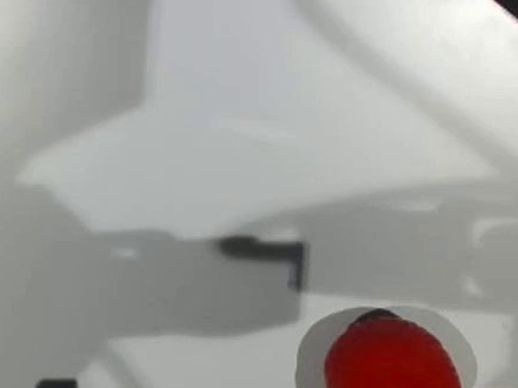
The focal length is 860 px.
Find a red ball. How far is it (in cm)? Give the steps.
Position in the image: (389, 368)
Endpoints: (326, 382), (458, 382)
Apparent size = 458 - 326 = 132 px
Actual size ≈ 4.1 cm
Depth = focal length · actual size / apparent size = 860 · 4.1 / 132 = 26.7 cm
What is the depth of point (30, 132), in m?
0.296
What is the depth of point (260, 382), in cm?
31.9
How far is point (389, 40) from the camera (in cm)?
27.7
